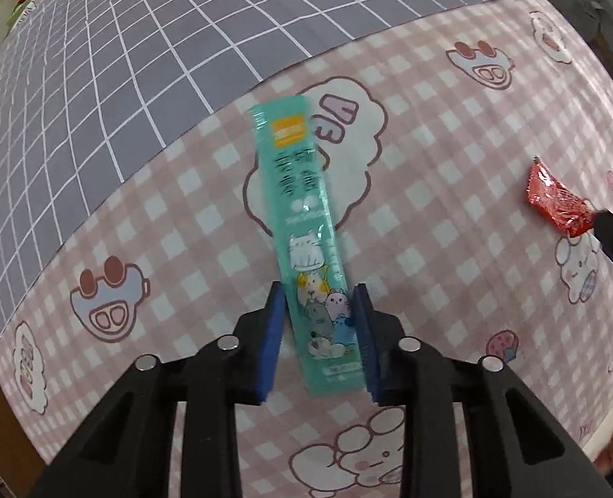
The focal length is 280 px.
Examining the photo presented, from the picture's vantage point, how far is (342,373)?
0.114 m

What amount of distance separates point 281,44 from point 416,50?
80 mm

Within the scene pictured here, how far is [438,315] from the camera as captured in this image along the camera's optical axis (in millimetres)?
115

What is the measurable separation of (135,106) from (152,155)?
0.039m

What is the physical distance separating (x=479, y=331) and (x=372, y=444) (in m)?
0.078

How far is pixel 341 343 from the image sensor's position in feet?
0.373

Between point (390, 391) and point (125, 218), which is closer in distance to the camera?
point (390, 391)

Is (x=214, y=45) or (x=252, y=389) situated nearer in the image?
(x=252, y=389)

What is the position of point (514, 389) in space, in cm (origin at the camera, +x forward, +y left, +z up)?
(5.5, -5.7, -4.2)

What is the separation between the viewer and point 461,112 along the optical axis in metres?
0.121

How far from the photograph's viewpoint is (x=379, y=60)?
12.3 centimetres

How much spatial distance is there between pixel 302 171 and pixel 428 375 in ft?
0.305

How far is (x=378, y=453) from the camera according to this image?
11.2 centimetres

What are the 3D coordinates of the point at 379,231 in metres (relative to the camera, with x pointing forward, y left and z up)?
(0.118, -0.032, 0.007)

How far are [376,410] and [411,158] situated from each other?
0.121 m

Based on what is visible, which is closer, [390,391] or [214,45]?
[390,391]

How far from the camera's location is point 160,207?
0.398ft

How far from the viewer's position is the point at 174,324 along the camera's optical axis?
118 millimetres

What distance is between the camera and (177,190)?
0.399ft

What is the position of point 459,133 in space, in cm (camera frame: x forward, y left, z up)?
(12.0, -7.9, 5.9)

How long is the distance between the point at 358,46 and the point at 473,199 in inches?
4.13
